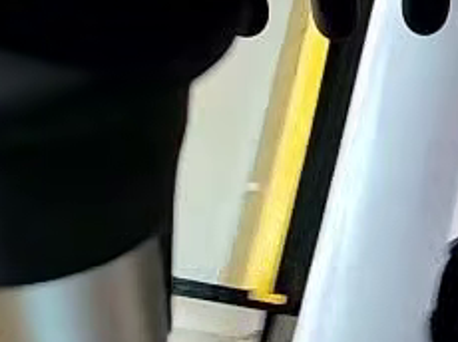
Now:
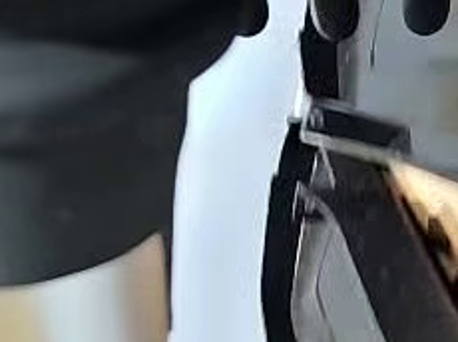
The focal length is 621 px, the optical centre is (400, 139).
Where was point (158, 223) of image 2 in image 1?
on the gripper
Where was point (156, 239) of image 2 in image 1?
on the gripper
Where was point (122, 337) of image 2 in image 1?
on the gripper
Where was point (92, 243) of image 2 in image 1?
on the gripper
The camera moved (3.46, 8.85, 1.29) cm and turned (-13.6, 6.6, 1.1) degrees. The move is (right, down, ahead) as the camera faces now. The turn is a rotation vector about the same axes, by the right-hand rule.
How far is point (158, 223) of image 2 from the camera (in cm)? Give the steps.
Match in image 1: it moves with the camera, so can't triangulate
Depth ≈ 6.2 cm
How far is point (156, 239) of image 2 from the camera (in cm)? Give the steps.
Match in image 1: it moves with the camera, so can't triangulate
Depth ≈ 6.3 cm
